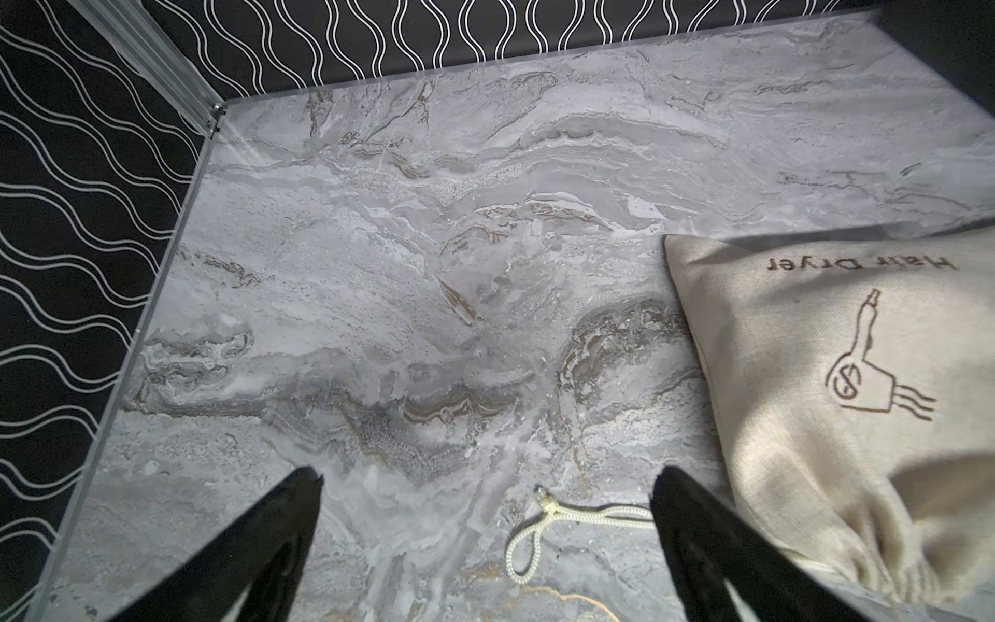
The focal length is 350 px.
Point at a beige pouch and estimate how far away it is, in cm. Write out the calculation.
Position in the image: (844, 335)
Opposite edges: (830, 242), (838, 572)
Span in the image = √((838 − 830)² + (572 − 242)²) = 330 px
True span ≈ 18.4 cm
Distance from the camera = focal length × true span / span in the image = 350 × 18.4 / 330 = 19.5 cm
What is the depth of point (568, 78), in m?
0.41
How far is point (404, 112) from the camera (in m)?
0.41
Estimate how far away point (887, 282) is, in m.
0.20
